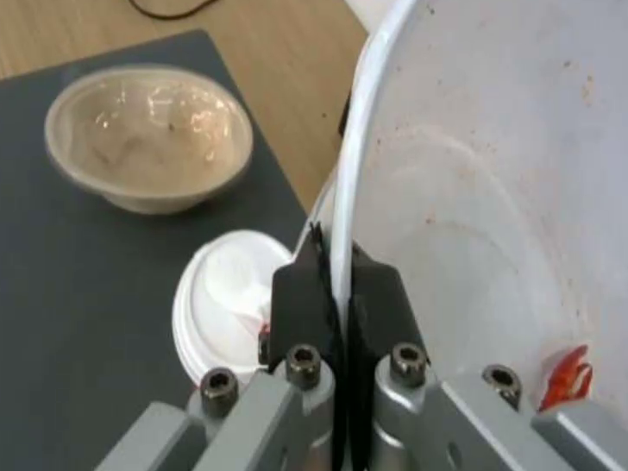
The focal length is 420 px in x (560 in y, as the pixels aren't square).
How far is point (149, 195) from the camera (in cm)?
42.2
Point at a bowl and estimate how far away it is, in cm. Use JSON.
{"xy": [153, 138], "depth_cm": 51.3}
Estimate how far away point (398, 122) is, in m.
0.19
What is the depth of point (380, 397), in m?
0.09
